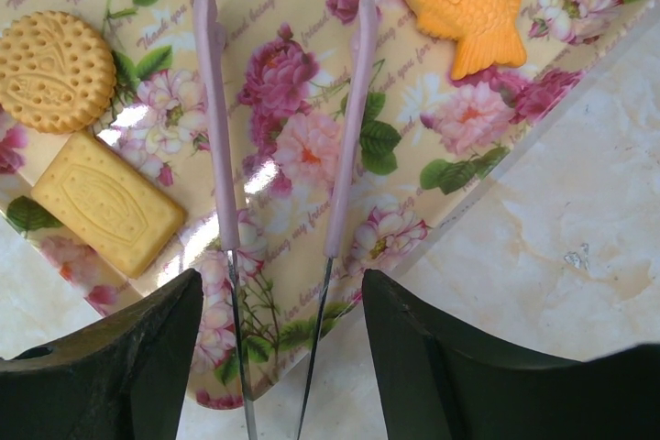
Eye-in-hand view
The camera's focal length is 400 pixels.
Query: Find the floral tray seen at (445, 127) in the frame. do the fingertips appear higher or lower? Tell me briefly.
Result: In the frame, the fingertips appear lower than the floral tray seen at (445, 127).
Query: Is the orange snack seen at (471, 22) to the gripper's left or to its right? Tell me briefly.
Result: right
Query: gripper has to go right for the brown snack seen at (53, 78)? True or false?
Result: false
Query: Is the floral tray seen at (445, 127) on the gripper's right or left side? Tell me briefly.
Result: Easy: right.
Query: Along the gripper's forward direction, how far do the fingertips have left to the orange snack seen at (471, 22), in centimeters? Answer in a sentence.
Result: It's 7.5 centimetres.
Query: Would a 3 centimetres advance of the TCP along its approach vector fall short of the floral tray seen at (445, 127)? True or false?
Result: true
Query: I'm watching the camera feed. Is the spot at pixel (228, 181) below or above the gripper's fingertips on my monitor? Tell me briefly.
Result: The spot at pixel (228, 181) appears above the gripper's fingertips in the photo.
